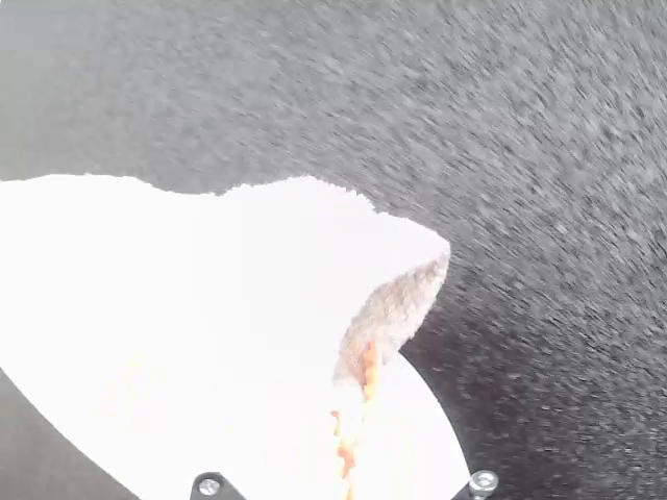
Input: How far is the spot at (x=505, y=73) from where the picture was taken (inches)? Reply in plain English.
Output: It's 6.1 inches away.
Input: Checking: how far is the spot at (x=551, y=190) from the spot at (x=435, y=97) (inches)? Reply in plain English.
Output: My estimate is 1.9 inches.
Input: Need to know if the spot at (x=331, y=33) is further from the camera than the spot at (x=478, y=322). Answer yes or no.
Output: Yes.
Input: The spot at (x=598, y=399) is how far from the spot at (x=623, y=422) (inches)? Reply in plain English.
Output: Roughly 0.4 inches.
Input: What's the distance to the spot at (x=623, y=422) from the camera position (inches)? Reply in plain English.
Output: It's about 4.9 inches away.
Input: Distance of the spot at (x=478, y=322) relative to the spot at (x=331, y=33) (inches)? Reply in plain English.
Output: They're about 4.5 inches apart.
Input: Need depth of the spot at (x=551, y=190) from the camera. Measure in inches. Reply in plain English.
Output: Roughly 5.7 inches from the viewpoint.
Input: How far is the spot at (x=598, y=399) from where the picture was taken (inches)? Reply in plain English.
Output: It's 5.1 inches away.
